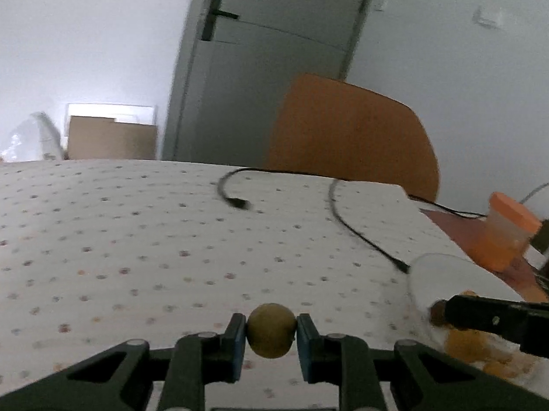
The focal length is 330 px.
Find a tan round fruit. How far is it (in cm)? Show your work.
Position in the image: (272, 322)
Edge pixels: (266, 357), (275, 303)
Size in pixels = √((275 - 266)² + (357 - 303)²) = 55 px
Real size ≈ 2.6 cm
Depth = focal length · real size / size in pixels = 330 · 2.6 / 55 = 15.6 cm
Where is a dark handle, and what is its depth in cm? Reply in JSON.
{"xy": [214, 8], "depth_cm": 117.2}
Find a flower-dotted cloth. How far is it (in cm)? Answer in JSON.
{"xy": [52, 263], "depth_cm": 22.2}
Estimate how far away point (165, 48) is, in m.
1.238
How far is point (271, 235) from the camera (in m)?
0.339
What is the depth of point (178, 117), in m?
1.454
